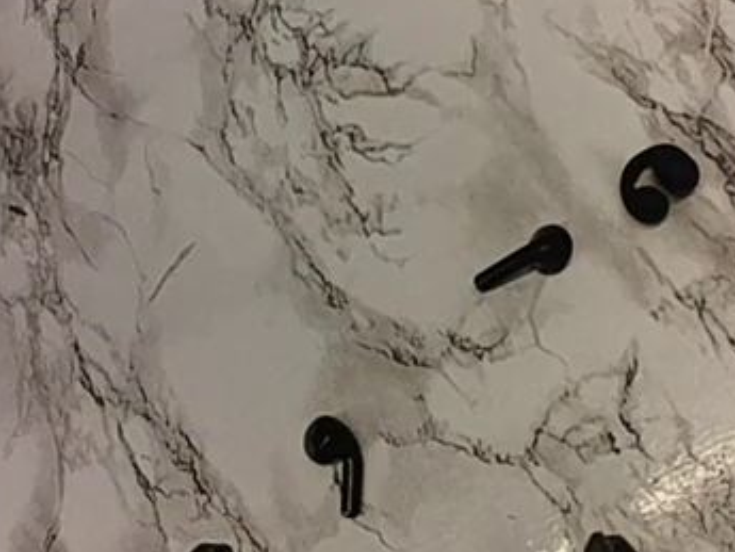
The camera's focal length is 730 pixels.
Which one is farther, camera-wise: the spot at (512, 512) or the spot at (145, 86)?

The spot at (145, 86)

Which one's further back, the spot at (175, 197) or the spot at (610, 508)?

The spot at (175, 197)

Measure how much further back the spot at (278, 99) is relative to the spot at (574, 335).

2.4 inches

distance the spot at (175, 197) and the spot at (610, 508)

7.6 inches

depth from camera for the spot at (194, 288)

10.5 inches

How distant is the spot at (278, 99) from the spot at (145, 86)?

2.7 inches

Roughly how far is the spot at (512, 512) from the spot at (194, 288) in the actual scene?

5.4 inches

